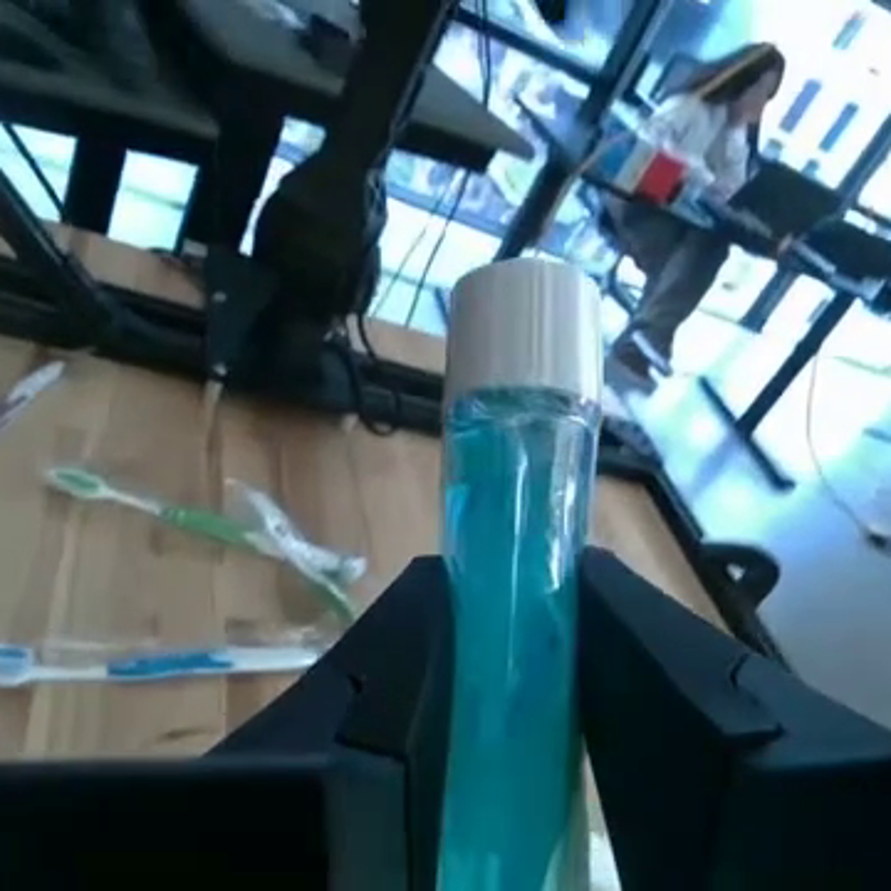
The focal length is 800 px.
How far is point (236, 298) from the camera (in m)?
0.640
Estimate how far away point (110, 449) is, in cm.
49.5
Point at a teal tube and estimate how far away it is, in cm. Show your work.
Position in the image: (506, 535)
Opposite edges: (450, 572), (576, 577)
Size in the image = √((576 - 450)² + (577 - 572)²) = 126 px
Physical size ≈ 1.5 cm
Depth = focal length × physical size / size in the image = 800 × 1.5 / 126 = 9.5 cm
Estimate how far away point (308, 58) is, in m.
0.907
